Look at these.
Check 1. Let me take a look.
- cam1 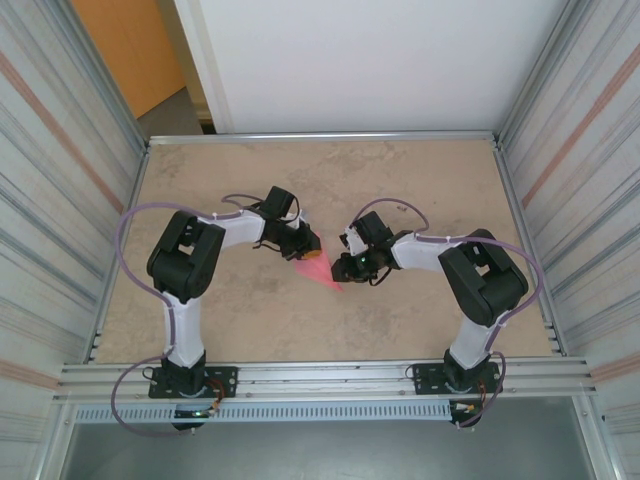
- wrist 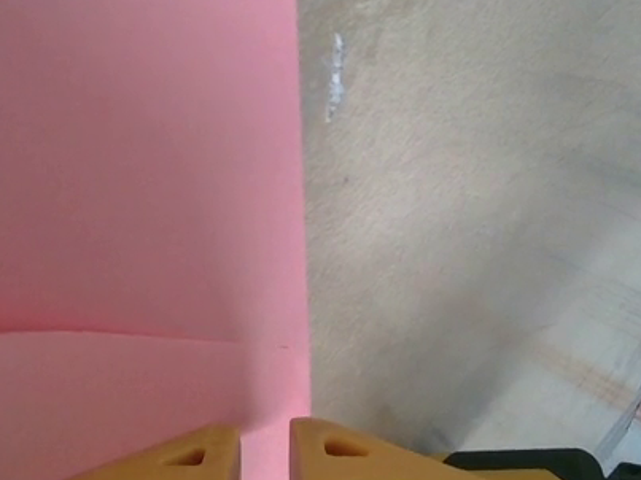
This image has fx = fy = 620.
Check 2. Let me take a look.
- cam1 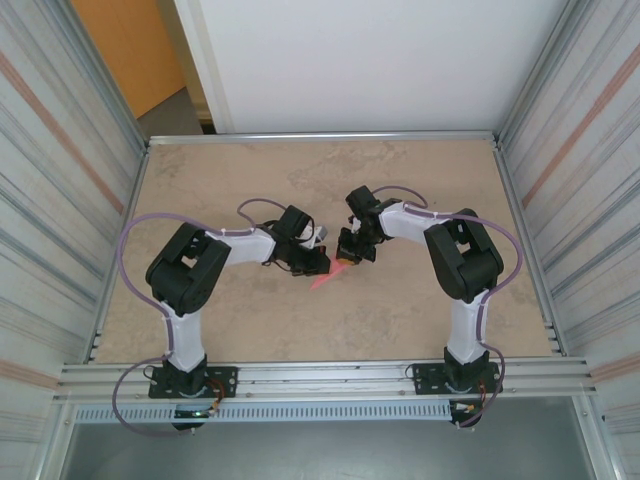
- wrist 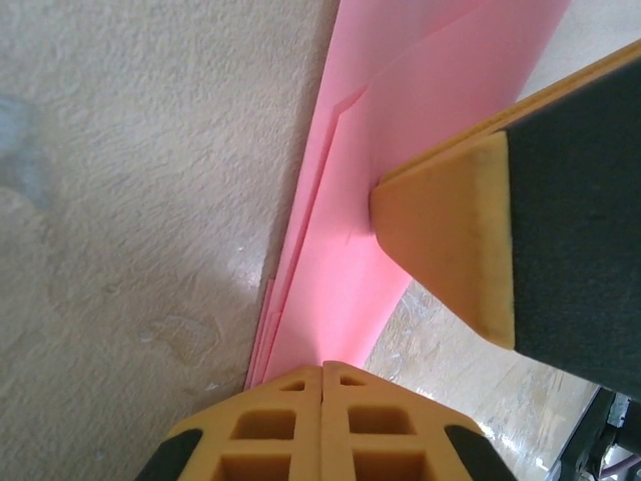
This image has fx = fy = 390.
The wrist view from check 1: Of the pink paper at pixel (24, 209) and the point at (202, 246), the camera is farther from the point at (202, 246).
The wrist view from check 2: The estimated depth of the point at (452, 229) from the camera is 0.07 m.
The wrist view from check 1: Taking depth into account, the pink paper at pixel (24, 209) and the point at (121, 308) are 0.02 m apart.
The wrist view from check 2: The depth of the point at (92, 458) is 0.06 m.
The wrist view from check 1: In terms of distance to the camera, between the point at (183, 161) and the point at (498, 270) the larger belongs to the point at (498, 270).
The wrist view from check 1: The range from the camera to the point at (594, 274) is 0.27 m.
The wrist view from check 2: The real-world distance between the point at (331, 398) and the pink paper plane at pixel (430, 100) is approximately 0.07 m.
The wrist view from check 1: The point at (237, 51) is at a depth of 0.07 m.
